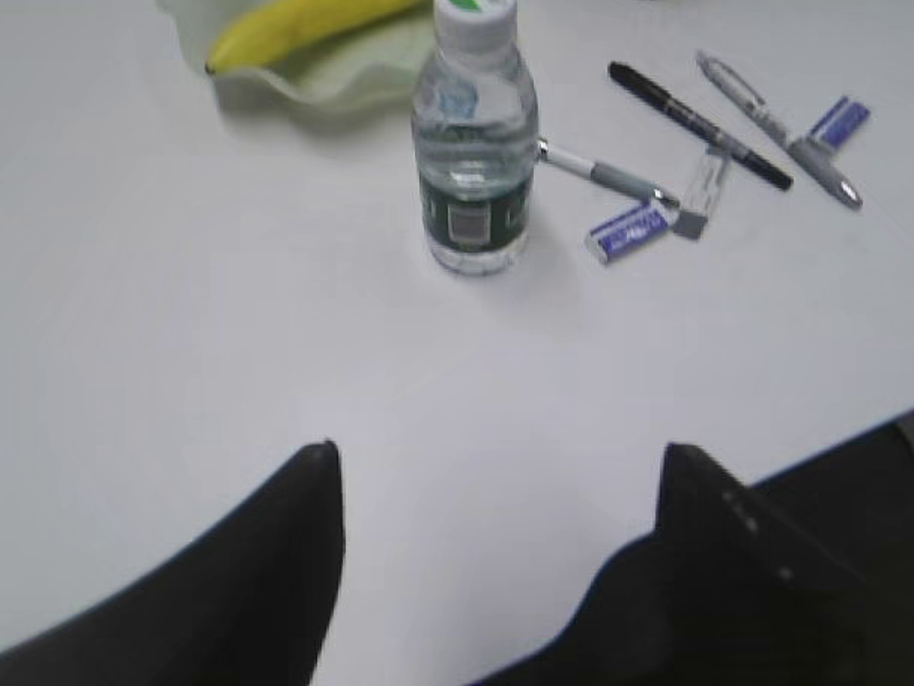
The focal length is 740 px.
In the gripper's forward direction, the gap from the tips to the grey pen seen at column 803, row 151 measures 34.9 cm.
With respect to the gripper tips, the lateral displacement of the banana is 9.8 cm to the left.
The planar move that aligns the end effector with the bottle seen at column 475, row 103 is 0.6 cm to the left and 4.1 cm up.
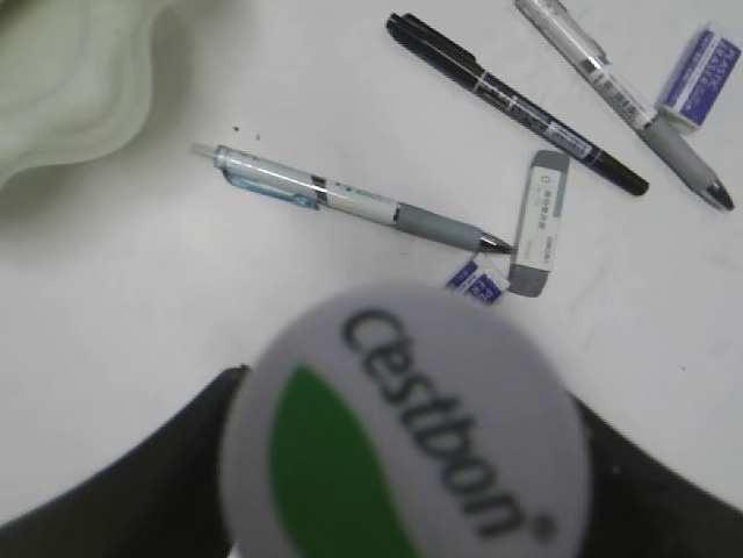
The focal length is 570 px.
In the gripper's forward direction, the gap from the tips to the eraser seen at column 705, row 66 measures 17.7 cm.
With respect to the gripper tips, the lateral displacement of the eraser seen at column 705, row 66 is 14.7 cm to the right.
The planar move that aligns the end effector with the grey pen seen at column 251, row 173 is 5.7 cm to the left and 2.0 cm up.
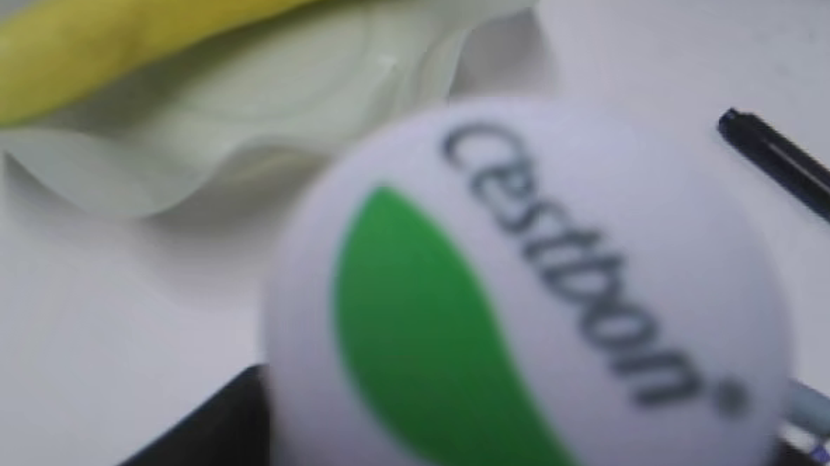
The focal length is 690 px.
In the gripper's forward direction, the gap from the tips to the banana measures 11.9 cm.
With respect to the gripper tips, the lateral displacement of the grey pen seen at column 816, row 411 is 10.1 cm to the right.
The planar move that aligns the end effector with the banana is 11.4 cm to the left and 5.5 cm up.
